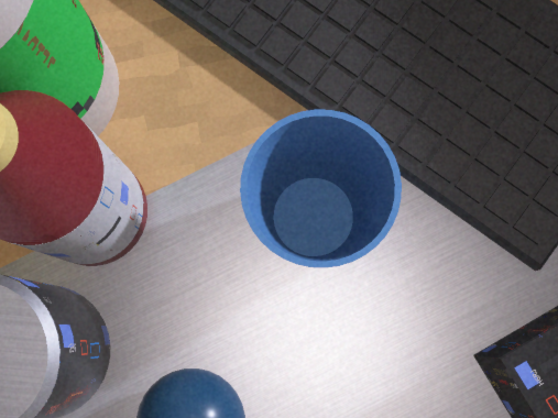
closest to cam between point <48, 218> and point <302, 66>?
point <48, 218>
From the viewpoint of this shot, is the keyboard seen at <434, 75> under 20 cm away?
no
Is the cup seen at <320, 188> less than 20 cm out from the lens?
no
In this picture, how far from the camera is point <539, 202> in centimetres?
~44.0 cm
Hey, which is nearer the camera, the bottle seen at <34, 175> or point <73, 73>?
the bottle seen at <34, 175>
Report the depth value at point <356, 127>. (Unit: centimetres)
~36.7 cm
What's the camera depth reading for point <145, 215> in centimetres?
~45.2 cm
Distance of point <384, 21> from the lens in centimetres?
~45.6 cm
